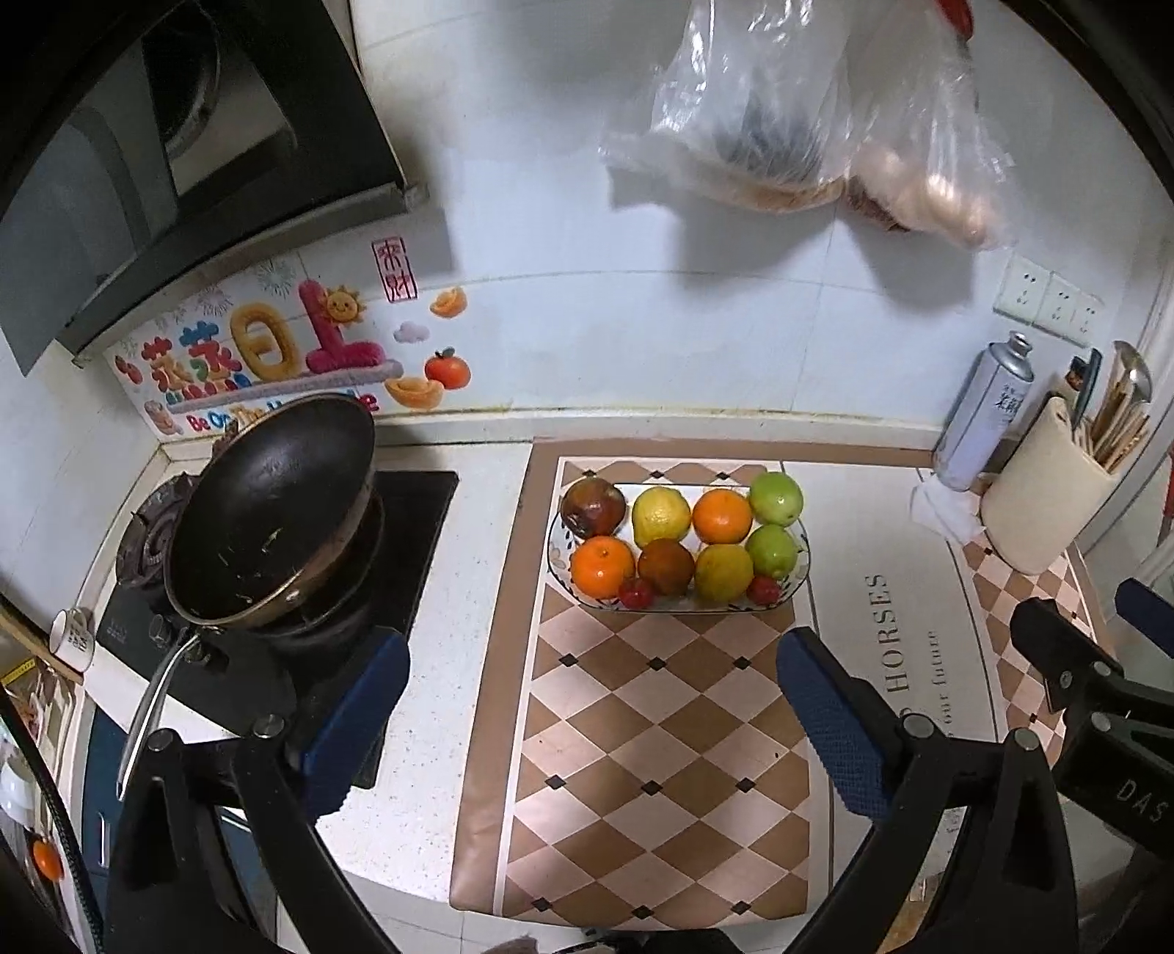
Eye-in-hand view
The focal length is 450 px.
Query: Sorting the wok and the dark red fruit located at 593,507 by pixel x in ascending order, which comes first, the wok or the dark red fruit located at 593,507?
Result: The wok
Query: Would a rightward swipe starting at the dark red fruit located at 593,507, as seen by the camera, head toward the green fruit located at 776,500?
Result: Yes
Query: Keeping the wok visible while masking the brown fruit located at 666,566, from which side of the image should a card slide in: right or left?
Result: Right
Query: If this image were split down the middle into two tiles, which tile would hold the green fruit located at 776,500, right or left?
Result: Right
